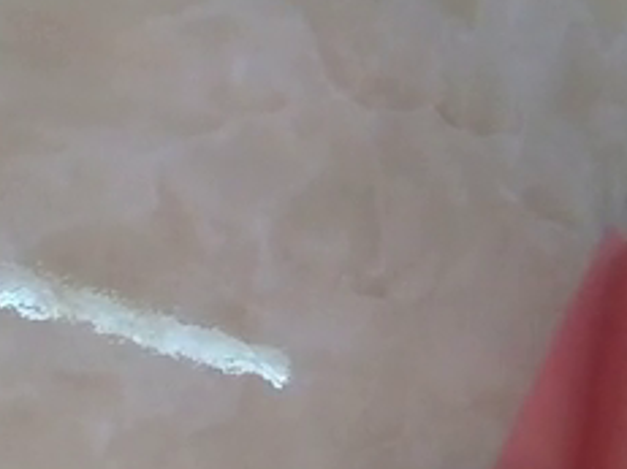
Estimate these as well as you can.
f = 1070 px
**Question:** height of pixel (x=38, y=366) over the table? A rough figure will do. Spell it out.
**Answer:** Zero millimetres.

